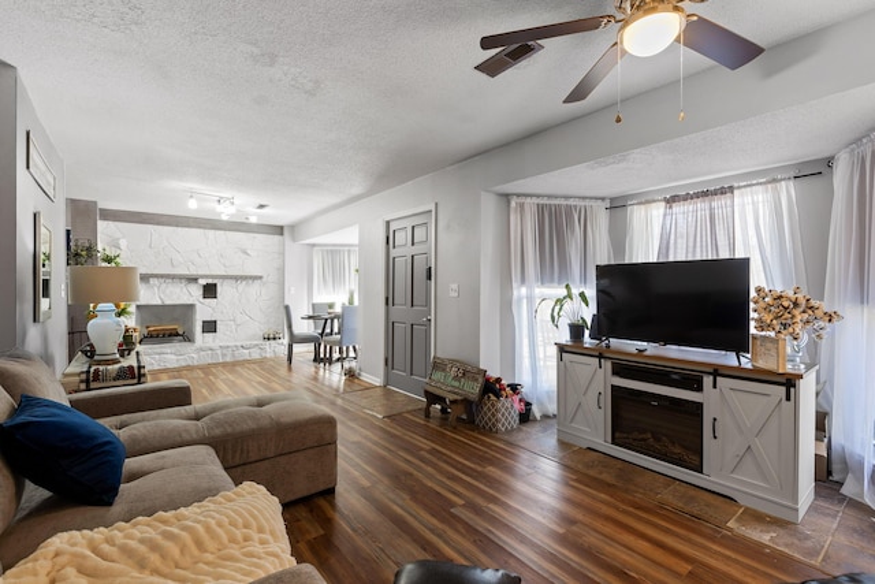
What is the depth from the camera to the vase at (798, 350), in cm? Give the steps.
Edges: (801, 332), (801, 370)
Physical size across the view ≈ 21.8 cm
Size in the image = 370 - 332 = 38 px
Focal length ≈ 400 px
Distance = focal length × physical size / size in the image = 400 × 21.8 / 38 = 229.5 cm
